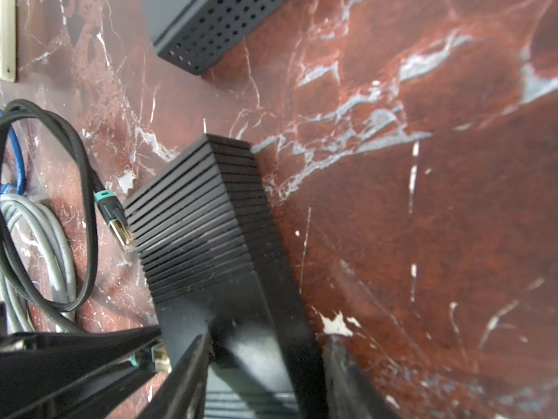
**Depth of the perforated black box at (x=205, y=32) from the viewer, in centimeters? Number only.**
10

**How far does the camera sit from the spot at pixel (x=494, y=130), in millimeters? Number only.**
71

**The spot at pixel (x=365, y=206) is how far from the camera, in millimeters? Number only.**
88

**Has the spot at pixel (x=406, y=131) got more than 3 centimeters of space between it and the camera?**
yes

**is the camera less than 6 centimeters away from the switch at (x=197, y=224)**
no

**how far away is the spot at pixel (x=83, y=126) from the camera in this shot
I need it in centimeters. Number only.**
18

